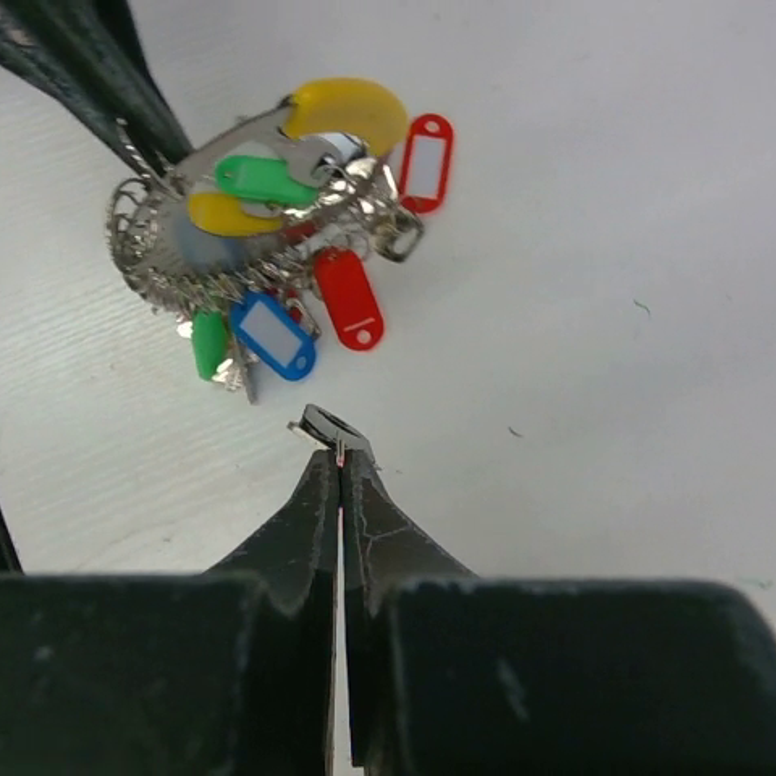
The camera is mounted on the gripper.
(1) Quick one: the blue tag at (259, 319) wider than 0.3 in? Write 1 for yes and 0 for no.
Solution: 1
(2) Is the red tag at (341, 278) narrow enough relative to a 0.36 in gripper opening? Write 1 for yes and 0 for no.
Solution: 0
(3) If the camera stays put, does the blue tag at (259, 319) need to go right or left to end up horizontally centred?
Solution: Right
